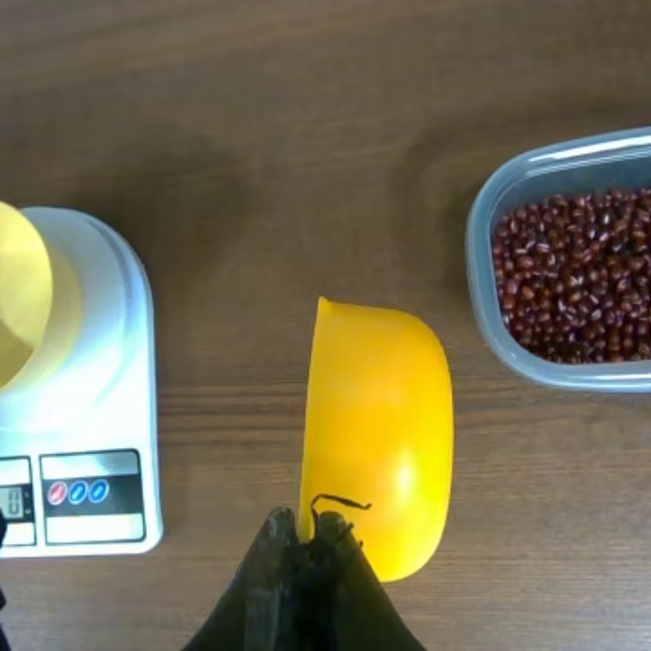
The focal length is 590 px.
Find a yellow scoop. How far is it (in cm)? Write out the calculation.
Location: (378, 418)
Opposite edges: (306, 436), (450, 446)
Apparent size = √((450 - 306)² + (446 - 436)²) = 144 px
True size ≈ 2.9 cm
Distance from the camera = focal length · true size / apparent size = 590 · 2.9 / 144 = 11.9 cm
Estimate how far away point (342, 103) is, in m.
0.393
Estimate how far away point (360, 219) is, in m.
0.375
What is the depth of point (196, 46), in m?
0.425
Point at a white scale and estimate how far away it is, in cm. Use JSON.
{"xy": [40, 452], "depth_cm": 36.4}
